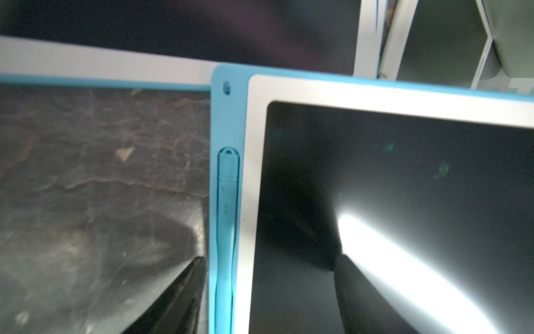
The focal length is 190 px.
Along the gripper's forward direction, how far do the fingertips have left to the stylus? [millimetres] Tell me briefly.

Estimated 14 millimeters.

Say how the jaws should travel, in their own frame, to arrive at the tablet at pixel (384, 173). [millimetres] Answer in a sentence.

It's 53 millimeters right, 45 millimeters up and 12 millimeters forward in the gripper's frame.

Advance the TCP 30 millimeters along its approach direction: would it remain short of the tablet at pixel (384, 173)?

No.

